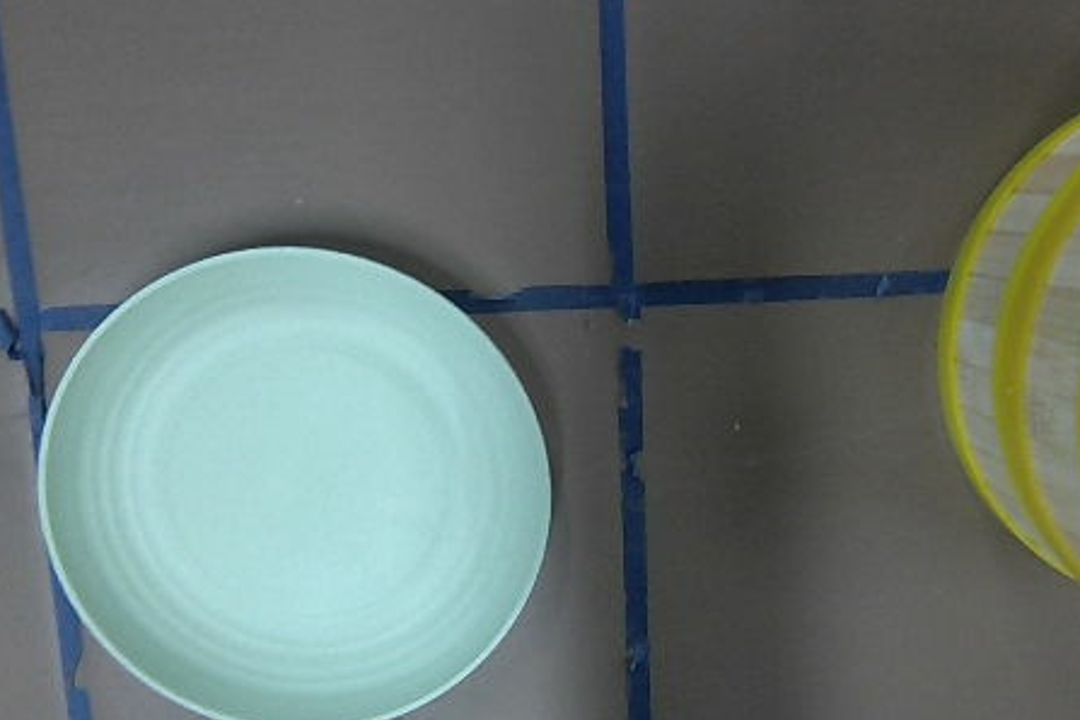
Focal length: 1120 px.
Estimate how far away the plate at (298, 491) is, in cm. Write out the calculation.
Real size ≈ 20.0 cm
Edge pixels: (39, 489), (549, 489)
Size in the image = 549 − 39 = 510 px
Distance = focal length × real size ÷ size in the image = 1120 × 20.0 ÷ 510 = 43.9 cm
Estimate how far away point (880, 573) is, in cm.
48.9
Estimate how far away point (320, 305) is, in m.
0.45
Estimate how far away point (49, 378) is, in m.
0.46
